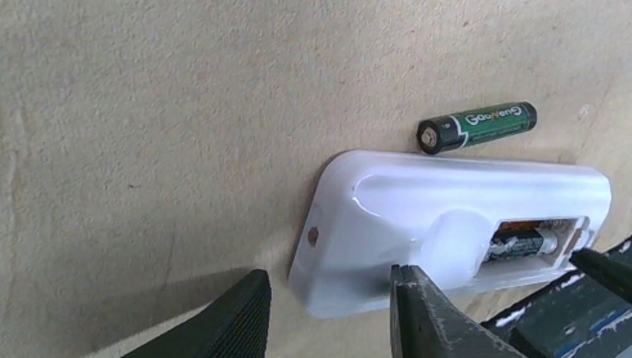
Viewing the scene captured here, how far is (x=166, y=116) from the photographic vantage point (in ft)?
0.384

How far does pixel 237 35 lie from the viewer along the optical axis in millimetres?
116

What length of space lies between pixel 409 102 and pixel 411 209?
0.097 ft

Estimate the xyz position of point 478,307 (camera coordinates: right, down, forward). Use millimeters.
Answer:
(70, 55, 233)

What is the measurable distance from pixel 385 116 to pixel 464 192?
1.24 inches

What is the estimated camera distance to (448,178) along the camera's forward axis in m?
0.153

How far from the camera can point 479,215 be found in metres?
0.159

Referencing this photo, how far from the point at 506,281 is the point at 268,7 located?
13.0 cm

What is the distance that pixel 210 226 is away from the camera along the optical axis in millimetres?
137

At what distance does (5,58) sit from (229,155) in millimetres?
48

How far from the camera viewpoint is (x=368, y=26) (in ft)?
0.433

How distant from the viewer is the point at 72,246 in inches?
4.76

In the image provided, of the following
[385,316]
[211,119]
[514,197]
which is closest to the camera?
[211,119]

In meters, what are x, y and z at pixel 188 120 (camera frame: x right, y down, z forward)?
(-0.027, -0.012, 0.120)

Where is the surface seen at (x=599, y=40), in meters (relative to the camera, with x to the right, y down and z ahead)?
(0.099, -0.048, 0.184)

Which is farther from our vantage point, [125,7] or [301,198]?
[301,198]

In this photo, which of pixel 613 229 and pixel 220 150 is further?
pixel 613 229

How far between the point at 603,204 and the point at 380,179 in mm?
106

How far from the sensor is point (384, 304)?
162mm

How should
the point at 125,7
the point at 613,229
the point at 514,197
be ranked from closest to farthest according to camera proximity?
the point at 125,7 < the point at 514,197 < the point at 613,229

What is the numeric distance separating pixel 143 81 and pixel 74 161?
0.068 ft

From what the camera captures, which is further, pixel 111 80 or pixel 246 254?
pixel 246 254

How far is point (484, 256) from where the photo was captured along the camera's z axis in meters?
0.169
